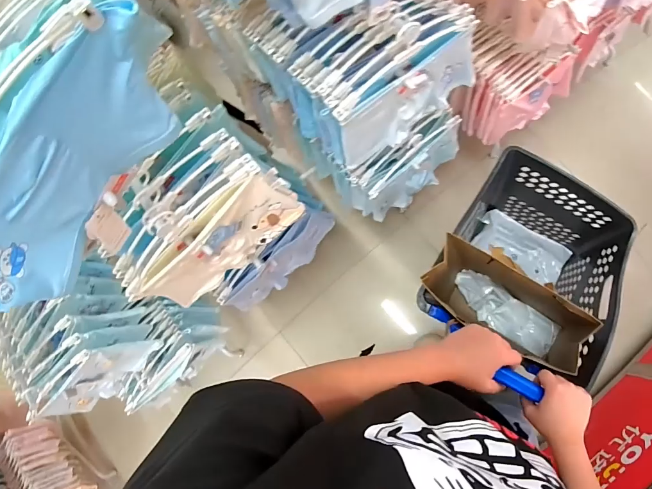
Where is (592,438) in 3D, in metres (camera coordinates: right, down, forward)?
(0.682, 0.495, 0.766)

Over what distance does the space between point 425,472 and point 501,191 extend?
1016 mm

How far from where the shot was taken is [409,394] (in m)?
0.342

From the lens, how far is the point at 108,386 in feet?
2.314

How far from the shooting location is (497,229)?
1.172 meters

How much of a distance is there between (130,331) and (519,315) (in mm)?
869

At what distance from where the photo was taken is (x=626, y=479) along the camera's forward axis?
537mm

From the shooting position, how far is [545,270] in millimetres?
1142

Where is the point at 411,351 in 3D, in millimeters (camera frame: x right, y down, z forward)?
(95, 121, 429)

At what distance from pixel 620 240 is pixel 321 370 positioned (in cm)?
81.4

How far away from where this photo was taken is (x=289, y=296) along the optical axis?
4.471 ft

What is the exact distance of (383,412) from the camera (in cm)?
29.3

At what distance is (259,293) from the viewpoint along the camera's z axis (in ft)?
3.171

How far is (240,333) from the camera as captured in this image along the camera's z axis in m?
1.387

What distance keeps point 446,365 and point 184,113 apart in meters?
0.510

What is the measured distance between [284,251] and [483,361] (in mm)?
563

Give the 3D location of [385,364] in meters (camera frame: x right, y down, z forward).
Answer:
(0.062, 0.129, 0.408)
